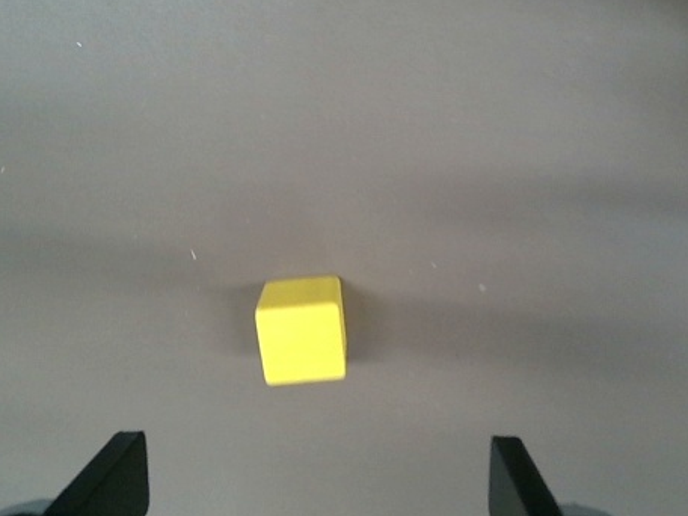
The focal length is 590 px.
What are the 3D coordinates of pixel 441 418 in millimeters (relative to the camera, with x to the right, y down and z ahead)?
(71, 116, 425)

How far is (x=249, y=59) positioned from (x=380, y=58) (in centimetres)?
7.8

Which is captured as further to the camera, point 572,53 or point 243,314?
point 243,314

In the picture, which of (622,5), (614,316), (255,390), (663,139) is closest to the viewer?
(622,5)

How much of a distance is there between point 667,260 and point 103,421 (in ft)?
1.349

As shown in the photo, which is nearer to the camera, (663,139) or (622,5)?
(622,5)

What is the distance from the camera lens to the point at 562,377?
410 millimetres

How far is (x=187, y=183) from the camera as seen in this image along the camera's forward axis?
14.62 inches

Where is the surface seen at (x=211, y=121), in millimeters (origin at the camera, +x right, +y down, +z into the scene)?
(-81, -84, 358)

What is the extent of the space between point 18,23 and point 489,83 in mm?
280

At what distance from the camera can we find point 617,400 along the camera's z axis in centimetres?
41.5

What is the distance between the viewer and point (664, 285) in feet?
1.258

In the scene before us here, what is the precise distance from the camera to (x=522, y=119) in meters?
0.350

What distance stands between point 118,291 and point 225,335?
77mm

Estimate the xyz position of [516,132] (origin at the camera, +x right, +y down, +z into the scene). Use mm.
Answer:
(106, -78, 353)

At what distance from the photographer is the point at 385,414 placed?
16.73 inches

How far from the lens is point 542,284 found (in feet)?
1.268

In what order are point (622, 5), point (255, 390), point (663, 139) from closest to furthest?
1. point (622, 5)
2. point (663, 139)
3. point (255, 390)

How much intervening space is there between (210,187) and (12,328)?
177 mm

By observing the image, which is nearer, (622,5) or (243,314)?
(622,5)

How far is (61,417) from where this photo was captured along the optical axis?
0.435 metres

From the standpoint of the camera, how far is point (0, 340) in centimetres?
41.5

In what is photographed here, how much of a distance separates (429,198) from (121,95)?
199mm
